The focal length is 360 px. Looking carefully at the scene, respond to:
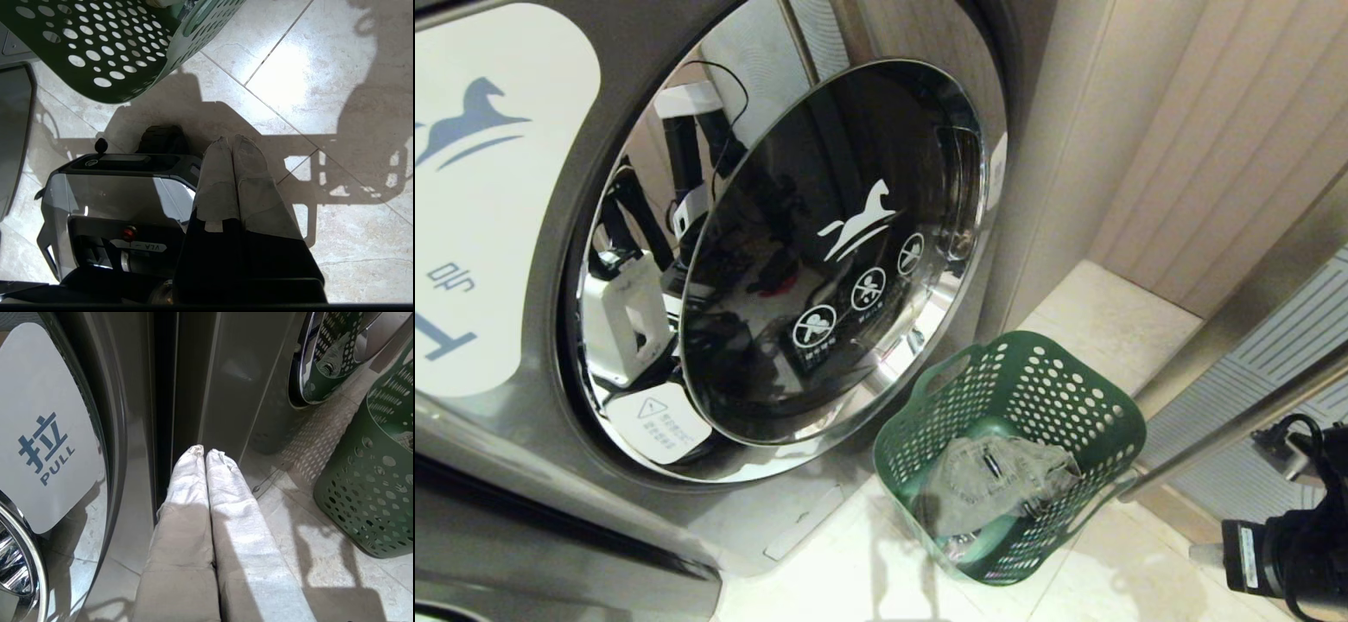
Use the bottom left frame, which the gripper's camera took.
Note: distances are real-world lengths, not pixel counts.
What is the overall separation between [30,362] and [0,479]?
4.7 centimetres

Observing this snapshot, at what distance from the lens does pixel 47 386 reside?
133 mm

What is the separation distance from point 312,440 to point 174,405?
65.4cm

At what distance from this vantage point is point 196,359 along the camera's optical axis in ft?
0.885

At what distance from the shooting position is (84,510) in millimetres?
201

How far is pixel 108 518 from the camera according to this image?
24.4 centimetres

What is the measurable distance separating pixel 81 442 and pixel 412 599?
0.771 metres

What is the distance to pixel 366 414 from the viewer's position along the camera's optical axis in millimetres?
543

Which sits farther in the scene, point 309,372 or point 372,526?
point 372,526

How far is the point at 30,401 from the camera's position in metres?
0.128

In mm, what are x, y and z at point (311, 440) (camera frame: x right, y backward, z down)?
(247, -906, -62)

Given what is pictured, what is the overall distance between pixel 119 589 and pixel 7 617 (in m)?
0.206

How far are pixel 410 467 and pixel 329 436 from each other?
40.3cm

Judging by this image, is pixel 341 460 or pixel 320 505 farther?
pixel 320 505

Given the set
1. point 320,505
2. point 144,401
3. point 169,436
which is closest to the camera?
point 144,401

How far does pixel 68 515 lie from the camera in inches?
7.34

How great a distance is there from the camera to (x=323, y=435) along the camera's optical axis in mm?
921

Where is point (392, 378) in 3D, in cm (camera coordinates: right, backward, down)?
(30.4, -63.7, -14.6)

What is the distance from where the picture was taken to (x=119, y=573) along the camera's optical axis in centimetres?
37.4

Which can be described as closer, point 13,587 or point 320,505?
point 13,587

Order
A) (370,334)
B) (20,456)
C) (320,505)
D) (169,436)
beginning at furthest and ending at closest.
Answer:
(320,505)
(370,334)
(169,436)
(20,456)

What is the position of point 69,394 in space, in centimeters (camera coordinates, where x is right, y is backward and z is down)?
(-5.9, -14.7, -3.0)

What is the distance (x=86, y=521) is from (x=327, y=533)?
66.6cm
